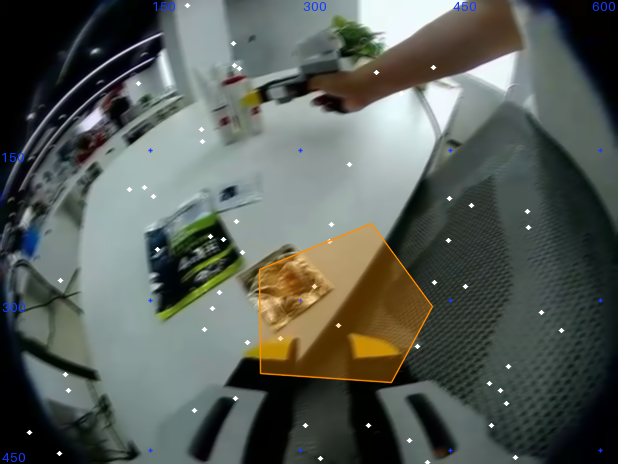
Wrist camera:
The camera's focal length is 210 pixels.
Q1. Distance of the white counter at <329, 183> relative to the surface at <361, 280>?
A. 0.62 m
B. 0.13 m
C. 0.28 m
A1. B

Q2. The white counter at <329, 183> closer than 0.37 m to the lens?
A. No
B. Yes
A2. B

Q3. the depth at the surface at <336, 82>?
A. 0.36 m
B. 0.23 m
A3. B

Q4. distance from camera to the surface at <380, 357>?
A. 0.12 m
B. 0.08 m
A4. B

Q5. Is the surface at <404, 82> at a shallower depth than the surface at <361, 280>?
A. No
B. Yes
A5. A

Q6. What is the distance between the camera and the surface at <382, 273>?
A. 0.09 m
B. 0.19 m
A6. B

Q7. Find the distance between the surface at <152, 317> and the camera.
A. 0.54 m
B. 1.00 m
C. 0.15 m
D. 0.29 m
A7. C

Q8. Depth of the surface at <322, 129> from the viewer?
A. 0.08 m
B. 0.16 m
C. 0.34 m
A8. C

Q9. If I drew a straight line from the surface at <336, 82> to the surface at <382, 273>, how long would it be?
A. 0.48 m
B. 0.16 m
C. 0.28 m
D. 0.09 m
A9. C

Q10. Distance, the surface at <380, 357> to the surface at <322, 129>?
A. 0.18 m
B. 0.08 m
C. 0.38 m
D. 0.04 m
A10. C

